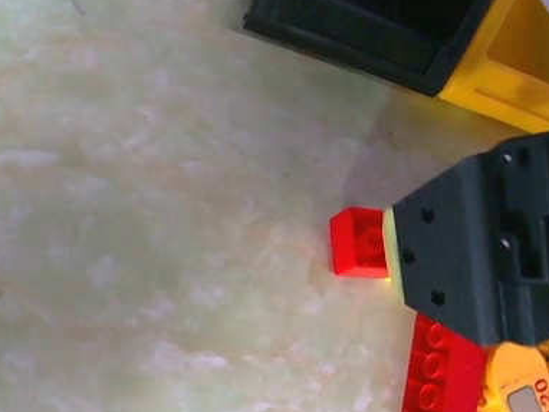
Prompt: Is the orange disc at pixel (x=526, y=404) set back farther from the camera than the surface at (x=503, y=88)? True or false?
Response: False

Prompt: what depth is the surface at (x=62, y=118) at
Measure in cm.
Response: That's 26.1 cm.

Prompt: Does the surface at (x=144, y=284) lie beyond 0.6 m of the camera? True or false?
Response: False

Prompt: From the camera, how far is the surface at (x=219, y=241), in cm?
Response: Somewhere near 27.5 cm.

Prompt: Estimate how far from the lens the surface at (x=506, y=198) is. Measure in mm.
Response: 180 mm or so.

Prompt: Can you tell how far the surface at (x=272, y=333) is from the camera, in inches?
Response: About 10.7 in from the camera.

